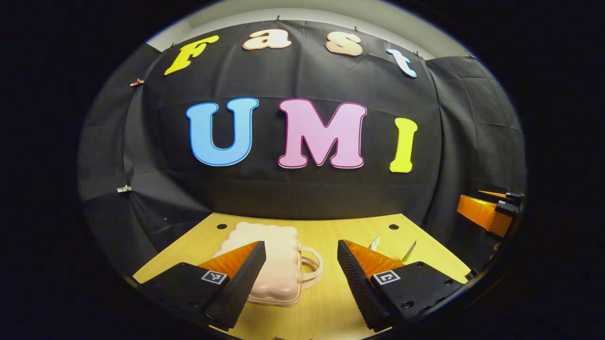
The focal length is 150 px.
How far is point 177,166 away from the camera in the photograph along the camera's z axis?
58.3 centimetres

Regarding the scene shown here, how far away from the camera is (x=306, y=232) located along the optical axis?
2.019 feet

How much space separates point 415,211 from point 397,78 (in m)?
0.863

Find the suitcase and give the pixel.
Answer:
(271, 262)

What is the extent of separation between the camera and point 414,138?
0.582m

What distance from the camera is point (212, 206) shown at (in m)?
0.693

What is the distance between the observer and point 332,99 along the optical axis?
53.6 centimetres

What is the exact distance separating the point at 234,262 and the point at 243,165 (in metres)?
0.562

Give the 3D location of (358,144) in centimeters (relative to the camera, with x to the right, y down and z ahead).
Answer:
(23.3, -13.6, 58.6)

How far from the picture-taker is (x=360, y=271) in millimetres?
74

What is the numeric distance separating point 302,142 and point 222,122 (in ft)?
1.145

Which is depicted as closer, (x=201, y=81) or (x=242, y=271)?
(x=242, y=271)

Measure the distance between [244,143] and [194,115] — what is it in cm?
30.0

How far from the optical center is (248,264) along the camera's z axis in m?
0.086

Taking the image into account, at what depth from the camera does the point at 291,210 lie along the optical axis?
2.282 feet

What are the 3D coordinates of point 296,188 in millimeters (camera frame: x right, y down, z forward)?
(-25, 77, 651)
